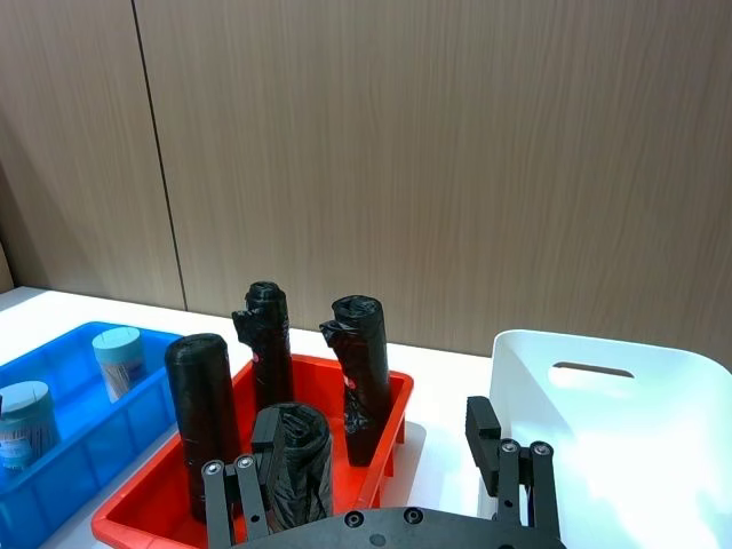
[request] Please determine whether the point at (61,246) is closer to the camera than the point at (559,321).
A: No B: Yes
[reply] A: No
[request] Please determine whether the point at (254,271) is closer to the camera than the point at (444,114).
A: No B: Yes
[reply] A: No
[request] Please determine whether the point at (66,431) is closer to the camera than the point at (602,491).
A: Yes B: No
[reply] B: No
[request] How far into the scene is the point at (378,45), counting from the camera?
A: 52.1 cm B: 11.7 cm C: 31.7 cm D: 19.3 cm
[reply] A: 52.1 cm
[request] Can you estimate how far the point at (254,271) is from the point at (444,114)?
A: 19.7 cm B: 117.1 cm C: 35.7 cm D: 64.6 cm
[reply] C: 35.7 cm
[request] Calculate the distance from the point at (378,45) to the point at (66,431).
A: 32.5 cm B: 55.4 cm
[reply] B: 55.4 cm
